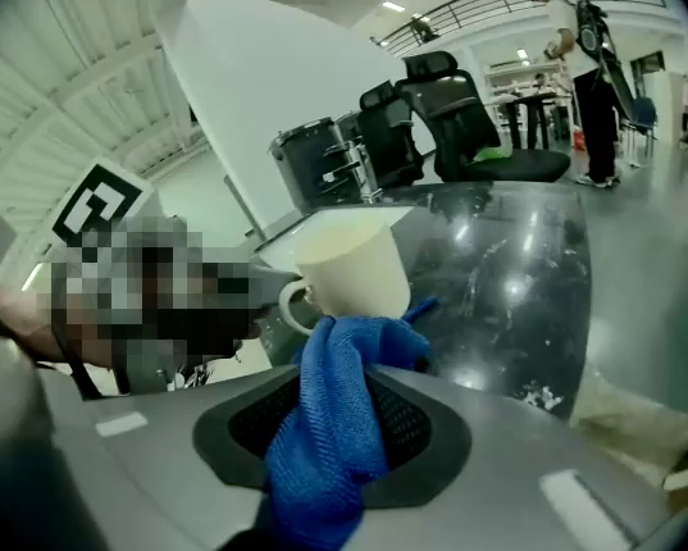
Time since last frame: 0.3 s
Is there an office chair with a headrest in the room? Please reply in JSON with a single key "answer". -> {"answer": "yes"}
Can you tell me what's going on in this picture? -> A wide-angle view of a large indoor workspace shows a pale mug and a blue cloth in the foreground by a dark, shiny table, with black office chairs and a standing person in the background.
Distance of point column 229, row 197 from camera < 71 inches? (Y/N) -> N.
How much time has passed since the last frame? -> It has been 0.3 s since the last frame.
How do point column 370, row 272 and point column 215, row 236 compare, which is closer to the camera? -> Point column 370, row 272.
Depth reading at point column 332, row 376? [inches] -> 3.3 inches.
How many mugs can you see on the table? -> Just one
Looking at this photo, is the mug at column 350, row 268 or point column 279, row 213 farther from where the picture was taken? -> Point column 279, row 213.
